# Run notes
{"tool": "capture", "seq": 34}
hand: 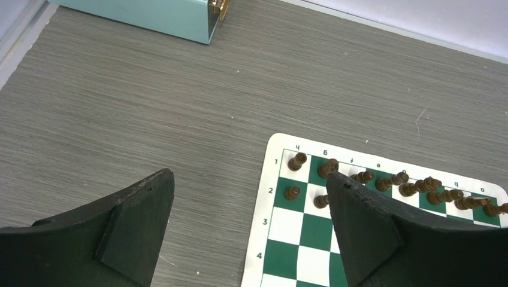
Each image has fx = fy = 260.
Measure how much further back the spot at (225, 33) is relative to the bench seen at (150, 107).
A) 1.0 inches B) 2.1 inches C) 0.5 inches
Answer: B
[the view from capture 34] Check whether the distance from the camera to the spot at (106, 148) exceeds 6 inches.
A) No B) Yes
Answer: B
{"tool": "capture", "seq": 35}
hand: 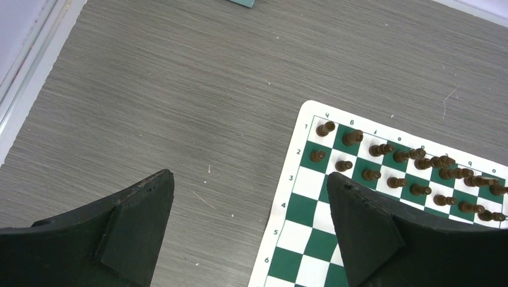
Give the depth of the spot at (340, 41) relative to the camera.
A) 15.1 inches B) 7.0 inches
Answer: A
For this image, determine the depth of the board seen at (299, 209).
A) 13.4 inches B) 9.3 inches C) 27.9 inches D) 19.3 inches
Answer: A
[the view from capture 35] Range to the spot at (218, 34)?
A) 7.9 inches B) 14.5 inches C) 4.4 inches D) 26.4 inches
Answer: B
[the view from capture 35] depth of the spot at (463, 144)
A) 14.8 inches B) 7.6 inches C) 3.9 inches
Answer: A
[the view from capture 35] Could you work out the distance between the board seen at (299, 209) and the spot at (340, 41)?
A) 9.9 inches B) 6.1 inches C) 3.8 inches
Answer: A
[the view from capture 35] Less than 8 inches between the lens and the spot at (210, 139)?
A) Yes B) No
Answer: B
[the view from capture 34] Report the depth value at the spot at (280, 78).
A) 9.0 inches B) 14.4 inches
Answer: B
